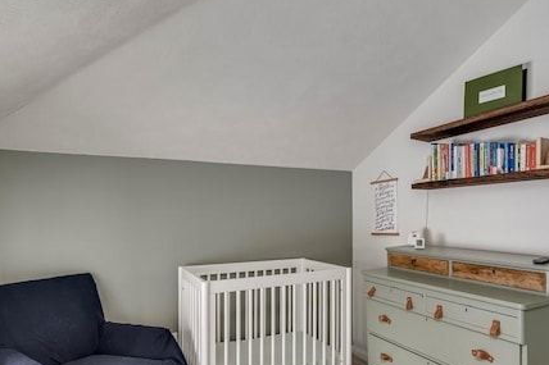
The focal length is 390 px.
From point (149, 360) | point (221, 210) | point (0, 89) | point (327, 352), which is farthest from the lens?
point (221, 210)

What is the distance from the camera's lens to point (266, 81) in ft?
7.72

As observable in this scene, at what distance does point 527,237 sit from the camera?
2.09m

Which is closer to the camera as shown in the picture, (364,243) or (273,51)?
(273,51)

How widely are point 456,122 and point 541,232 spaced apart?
0.77 metres

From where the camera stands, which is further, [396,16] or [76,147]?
[76,147]

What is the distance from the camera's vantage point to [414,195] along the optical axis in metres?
2.84

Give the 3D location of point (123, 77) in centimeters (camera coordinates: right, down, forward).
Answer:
(-79, -54, 213)

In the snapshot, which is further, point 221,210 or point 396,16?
point 221,210

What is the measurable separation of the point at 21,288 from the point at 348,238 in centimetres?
249

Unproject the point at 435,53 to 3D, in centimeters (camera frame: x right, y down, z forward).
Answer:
(97, -77, 240)

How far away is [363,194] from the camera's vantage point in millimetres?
3415

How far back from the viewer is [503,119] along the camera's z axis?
2184 millimetres

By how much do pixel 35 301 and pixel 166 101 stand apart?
136cm

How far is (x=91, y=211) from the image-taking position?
2.61 meters

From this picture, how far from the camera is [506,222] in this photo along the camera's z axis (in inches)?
87.2

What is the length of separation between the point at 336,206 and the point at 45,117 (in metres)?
2.29

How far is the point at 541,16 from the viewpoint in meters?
2.10

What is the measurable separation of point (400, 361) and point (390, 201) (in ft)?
4.24

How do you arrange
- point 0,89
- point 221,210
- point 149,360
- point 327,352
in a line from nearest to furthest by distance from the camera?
point 0,89
point 149,360
point 327,352
point 221,210

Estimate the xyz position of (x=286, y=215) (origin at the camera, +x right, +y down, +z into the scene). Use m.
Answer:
(0.11, 0.29, 3.28)

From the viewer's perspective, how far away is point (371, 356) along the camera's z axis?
7.80 feet

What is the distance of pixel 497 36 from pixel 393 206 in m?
1.32
